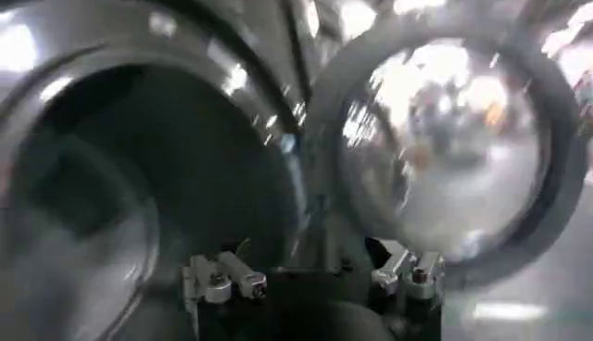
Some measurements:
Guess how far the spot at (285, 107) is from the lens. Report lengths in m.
0.539 m
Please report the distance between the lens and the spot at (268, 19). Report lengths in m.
0.601 m
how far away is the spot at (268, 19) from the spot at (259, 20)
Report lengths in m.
0.026 m
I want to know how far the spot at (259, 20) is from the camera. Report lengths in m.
0.582 m
